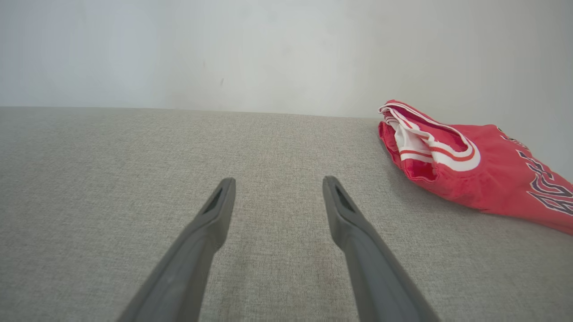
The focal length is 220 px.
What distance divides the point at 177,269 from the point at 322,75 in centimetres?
47.8

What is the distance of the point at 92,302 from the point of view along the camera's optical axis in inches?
4.88

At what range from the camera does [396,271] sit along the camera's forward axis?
0.215ft

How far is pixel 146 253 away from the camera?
148 millimetres

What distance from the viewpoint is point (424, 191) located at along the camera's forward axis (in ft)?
0.701

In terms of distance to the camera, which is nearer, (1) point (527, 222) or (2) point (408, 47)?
(1) point (527, 222)

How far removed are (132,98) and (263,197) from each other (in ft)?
1.672

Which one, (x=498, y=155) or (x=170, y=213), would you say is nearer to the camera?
(x=170, y=213)

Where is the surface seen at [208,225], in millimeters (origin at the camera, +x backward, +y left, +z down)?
(-81, 29, 18)

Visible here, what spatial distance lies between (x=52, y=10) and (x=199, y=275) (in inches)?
26.36

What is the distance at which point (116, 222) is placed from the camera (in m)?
0.164

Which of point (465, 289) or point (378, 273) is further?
point (465, 289)

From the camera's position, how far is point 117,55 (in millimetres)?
455

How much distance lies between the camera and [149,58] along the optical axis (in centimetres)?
45.8

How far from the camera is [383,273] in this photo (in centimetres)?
6.6

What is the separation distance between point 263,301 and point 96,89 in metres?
0.634

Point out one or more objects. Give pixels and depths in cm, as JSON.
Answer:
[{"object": "red jersey", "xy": [470, 179], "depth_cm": 17.1}, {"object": "pale wall", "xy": [224, 53], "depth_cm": 44.7}]

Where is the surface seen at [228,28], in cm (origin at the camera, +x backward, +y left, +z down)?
(-42.0, 11.2, -28.9)
